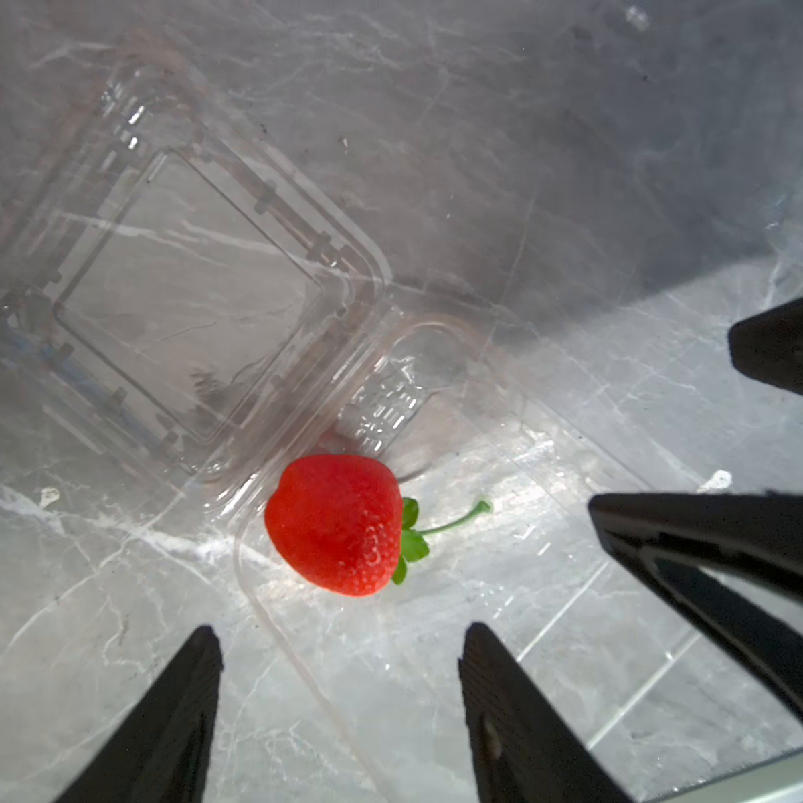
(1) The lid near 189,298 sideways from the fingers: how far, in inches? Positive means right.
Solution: -2.1
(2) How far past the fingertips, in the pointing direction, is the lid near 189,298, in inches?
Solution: 3.4
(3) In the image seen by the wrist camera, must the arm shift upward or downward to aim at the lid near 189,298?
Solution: up
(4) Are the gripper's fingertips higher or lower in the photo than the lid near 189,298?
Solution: lower
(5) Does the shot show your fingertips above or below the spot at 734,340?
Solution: below
